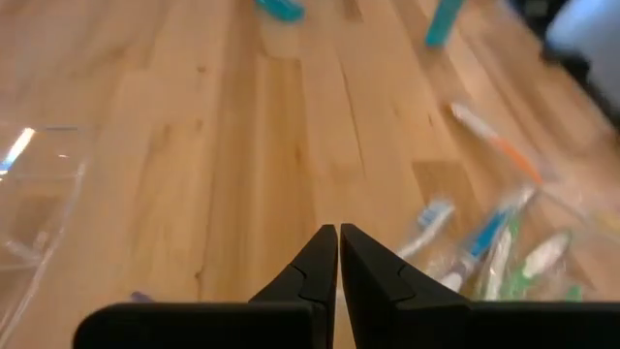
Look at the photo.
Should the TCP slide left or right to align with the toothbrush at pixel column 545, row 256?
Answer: I'm going with right.
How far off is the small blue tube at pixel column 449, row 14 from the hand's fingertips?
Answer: It measures 34.4 cm.
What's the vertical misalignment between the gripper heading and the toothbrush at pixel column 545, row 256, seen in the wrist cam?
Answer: I'd say 7.3 cm down.
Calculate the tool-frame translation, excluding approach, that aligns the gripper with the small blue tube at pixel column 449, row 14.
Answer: Move 14.2 cm right and 10.9 cm up.
